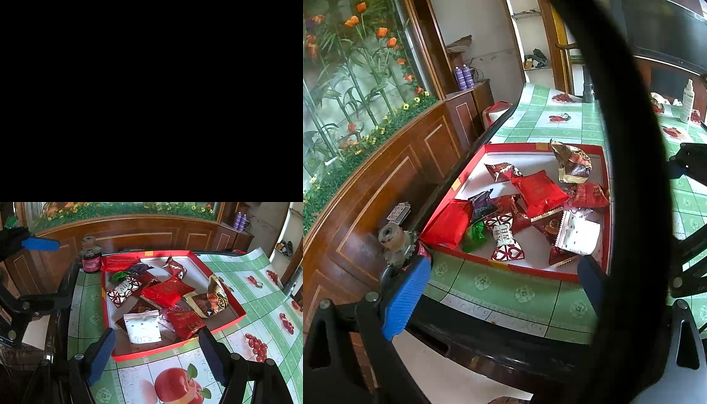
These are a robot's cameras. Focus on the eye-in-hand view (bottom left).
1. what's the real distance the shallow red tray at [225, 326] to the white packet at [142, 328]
Close to 14.8 centimetres.
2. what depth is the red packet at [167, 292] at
Its depth is about 23.8 centimetres.
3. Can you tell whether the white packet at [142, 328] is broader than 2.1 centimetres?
yes
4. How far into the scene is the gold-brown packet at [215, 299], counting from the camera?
Approximately 22.2 centimetres.
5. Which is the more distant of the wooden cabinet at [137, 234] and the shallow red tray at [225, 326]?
It would be the wooden cabinet.
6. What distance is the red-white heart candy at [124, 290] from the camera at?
Approximately 24.5 centimetres.
